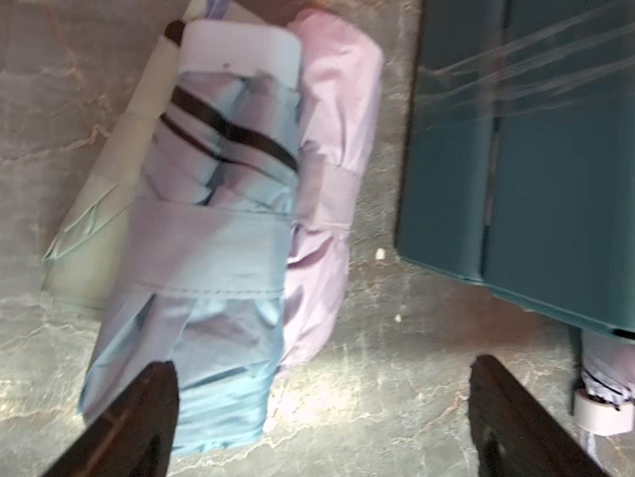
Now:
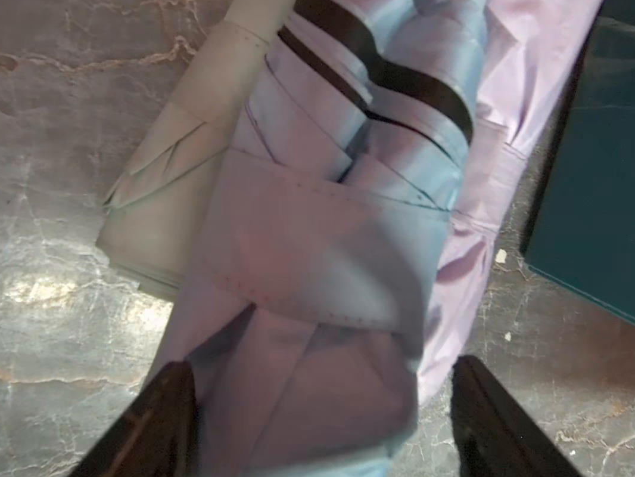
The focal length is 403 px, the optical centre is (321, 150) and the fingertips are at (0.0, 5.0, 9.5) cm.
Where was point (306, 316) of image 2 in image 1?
[190, 295]
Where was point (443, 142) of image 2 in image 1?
[267, 170]
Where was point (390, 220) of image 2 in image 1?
[240, 224]
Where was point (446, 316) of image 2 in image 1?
[307, 292]
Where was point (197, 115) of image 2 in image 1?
[112, 180]
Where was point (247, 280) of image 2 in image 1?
[149, 279]
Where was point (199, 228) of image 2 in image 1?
[120, 262]
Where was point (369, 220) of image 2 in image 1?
[226, 226]
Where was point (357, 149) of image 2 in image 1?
[215, 183]
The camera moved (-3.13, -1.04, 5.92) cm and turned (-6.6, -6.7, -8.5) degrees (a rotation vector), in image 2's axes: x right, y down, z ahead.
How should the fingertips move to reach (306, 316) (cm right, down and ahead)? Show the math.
Same point in image 1: (190, 295)
Lens distortion: small
With the camera's turn undone = (190, 295) rotated by (6.6, 6.7, 8.5) degrees = (228, 225)
Disparity in y = 225 − 316 = -91 px
Pixels from centre = 225 − 150 = 75 px
Depth = (focal length × move down − pixels from centre × move ahead) ÷ disparity = (403 × (-1.04) − 75 × 5.92) ÷ (-91) = (-419.12 − 444) ÷ (-91) = -863.12 ÷ (-91) = 9.5 cm
Right of the camera ≈ -0.3 cm
Down from the camera ≈ 3.7 cm
Offset = (right, down, depth) − fingertips = (-0.3, 3.7, 9.5) − (0.0, 5.0, 9.5) = (-0.3, -1.3, 0.0) cm
If I closed now, would that point be between the fingertips? maybe
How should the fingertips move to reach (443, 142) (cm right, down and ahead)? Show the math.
Same point in image 1: (267, 170)
Lens distortion: small
With the camera's turn undone = (267, 170) rotated by (6.6, 6.7, 8.5) degrees = (315, 119)
Disparity in x = 315 − 443 = -128 px
Pixels from centre = 315 − 321 = -6 px
Depth = (focal length × move right − pixels from centre × move ahead) ÷ disparity = (403 × (-3.13) − (-6) × 5.92) ÷ (-128) = (-1261.39 − (-35.52)) ÷ (-128) = -1225.87 ÷ (-128) = 9.6 cm
Right of the camera = (x − centre x) × depth ÷ focal length = (443 − 321) × 9.6 ÷ 403 = 2.9 cm
Down from the camera = (y − centre y) × depth ÷ focal length = (142 − 150) × 9.6 ÷ 403 = -0.2 cm
Offset = (right, down, depth) − fingertips = (2.9, -0.2, 9.6) − (0.0, 5.0, 9.5) = (2.9, -5.2, 0.1) cm
If I closed now, would that point be between the fingertips? no
